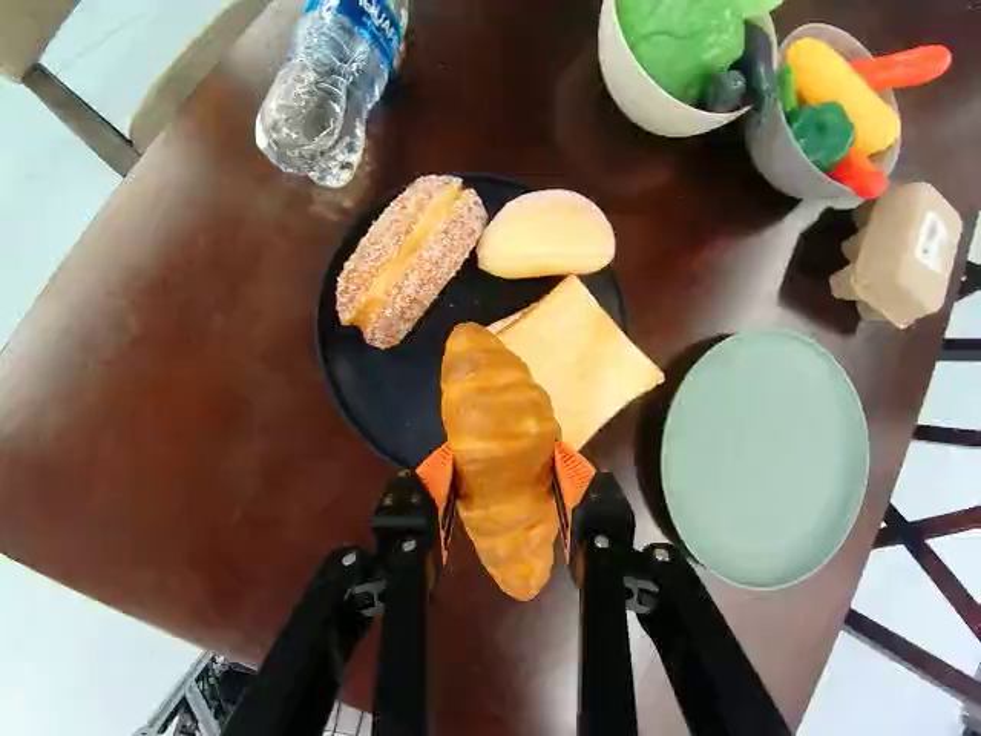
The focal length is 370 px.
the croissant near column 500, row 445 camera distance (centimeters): 16.4
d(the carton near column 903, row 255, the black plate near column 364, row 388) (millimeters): 517
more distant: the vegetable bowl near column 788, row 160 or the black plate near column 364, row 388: vegetable bowl
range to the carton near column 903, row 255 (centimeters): 34.5
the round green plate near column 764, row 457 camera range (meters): 0.366
